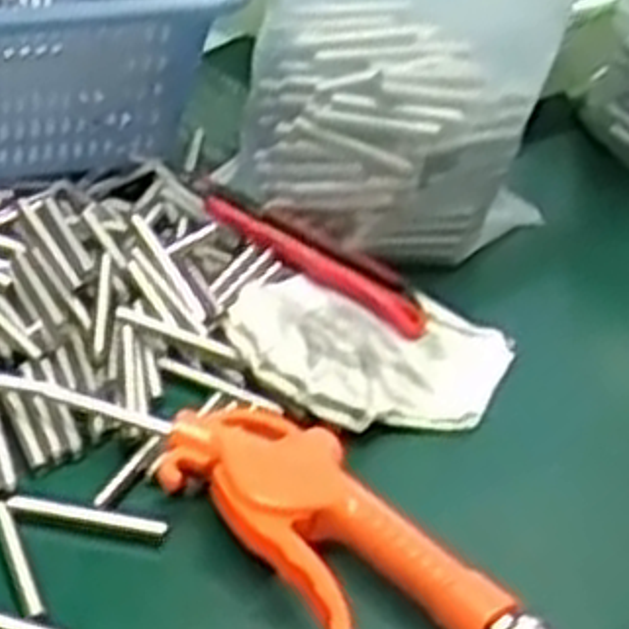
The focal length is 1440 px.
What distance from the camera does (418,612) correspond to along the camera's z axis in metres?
0.501

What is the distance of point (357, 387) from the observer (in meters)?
0.587

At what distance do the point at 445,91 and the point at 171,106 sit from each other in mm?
137

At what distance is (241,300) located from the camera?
616mm

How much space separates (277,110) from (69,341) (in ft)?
0.491

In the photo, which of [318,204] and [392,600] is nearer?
[392,600]

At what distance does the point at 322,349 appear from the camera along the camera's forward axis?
0.597 m

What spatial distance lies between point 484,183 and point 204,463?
231 mm

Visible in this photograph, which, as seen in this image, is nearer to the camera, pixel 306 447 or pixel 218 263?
pixel 306 447

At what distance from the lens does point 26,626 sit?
464mm

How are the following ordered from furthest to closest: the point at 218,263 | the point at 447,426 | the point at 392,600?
the point at 218,263, the point at 447,426, the point at 392,600

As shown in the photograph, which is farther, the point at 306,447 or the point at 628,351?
the point at 628,351

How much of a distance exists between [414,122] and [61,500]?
241mm

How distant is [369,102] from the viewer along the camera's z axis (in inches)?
25.42

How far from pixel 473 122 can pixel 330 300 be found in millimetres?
99

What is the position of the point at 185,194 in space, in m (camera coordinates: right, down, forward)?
(-0.061, -0.057, 0.683)

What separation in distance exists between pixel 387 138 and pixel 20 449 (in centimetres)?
22.1

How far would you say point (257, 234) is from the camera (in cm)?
66.5

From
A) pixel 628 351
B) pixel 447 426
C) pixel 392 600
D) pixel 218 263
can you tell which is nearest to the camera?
pixel 392 600

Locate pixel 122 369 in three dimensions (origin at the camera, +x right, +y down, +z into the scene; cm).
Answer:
(-7.8, 2.2, 58.2)

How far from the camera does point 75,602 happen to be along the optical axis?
1.580 feet

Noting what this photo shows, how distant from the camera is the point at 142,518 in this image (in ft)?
1.713

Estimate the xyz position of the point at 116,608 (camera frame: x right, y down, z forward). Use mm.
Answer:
(-68, 101, 487)
